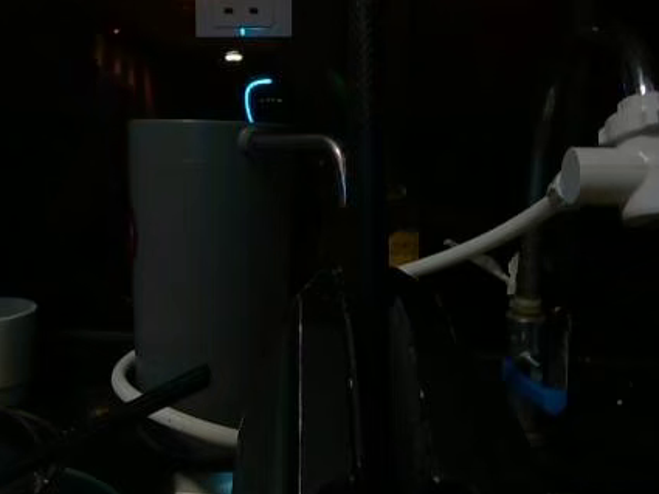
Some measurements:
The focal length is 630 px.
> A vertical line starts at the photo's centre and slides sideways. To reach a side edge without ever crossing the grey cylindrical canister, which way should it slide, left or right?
Right.
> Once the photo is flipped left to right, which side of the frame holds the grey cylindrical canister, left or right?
Right.
